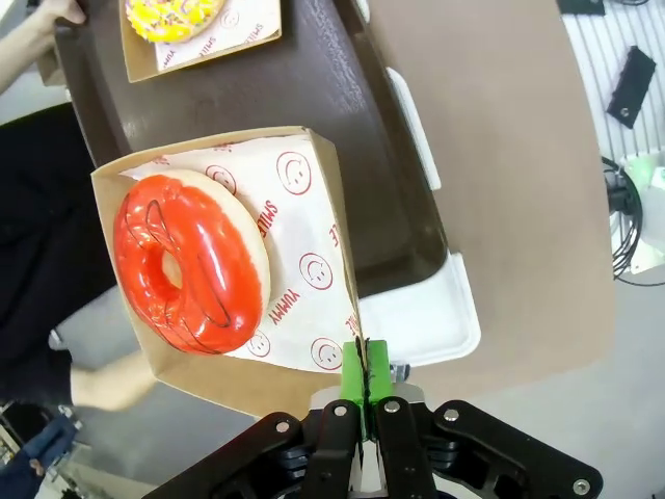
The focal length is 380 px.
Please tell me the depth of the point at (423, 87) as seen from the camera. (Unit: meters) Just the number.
0.449
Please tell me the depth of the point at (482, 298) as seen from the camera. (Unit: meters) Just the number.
0.558
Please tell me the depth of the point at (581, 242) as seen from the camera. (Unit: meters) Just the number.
0.502
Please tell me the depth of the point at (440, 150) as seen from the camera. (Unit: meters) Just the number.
0.478
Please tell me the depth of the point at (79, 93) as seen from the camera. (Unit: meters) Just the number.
0.439
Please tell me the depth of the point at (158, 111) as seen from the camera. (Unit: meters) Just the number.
0.455
